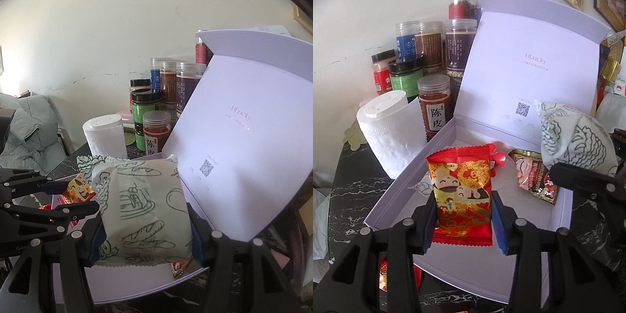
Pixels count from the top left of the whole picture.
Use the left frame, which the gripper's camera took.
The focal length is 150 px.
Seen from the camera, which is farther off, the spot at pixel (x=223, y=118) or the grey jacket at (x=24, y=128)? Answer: The grey jacket at (x=24, y=128) is the more distant one.
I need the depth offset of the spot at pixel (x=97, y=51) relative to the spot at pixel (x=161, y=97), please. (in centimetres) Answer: Close to 8.9 cm.
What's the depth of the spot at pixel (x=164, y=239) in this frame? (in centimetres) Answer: 7.6 cm, roughly.
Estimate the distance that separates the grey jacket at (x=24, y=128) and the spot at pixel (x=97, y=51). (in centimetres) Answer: They're about 51.0 cm apart.
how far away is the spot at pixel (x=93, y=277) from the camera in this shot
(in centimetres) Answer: The spot at pixel (x=93, y=277) sits about 15.0 cm away.
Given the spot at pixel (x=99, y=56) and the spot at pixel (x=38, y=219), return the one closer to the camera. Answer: The spot at pixel (x=38, y=219) is the nearer one.
